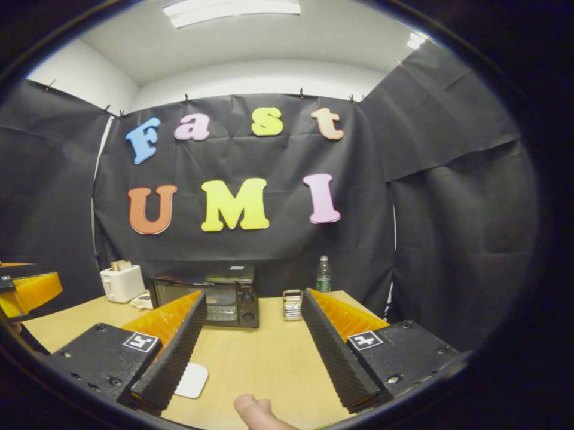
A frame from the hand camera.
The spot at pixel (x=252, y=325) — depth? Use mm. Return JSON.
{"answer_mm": 474}

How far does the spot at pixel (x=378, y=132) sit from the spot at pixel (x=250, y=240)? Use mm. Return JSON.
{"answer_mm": 1130}

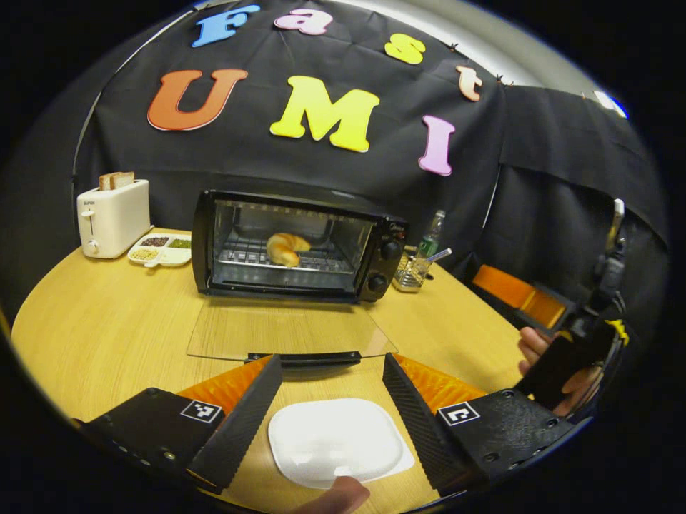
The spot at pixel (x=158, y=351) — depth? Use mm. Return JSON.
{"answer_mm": 188}

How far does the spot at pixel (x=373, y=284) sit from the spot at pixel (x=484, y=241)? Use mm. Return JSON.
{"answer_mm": 874}

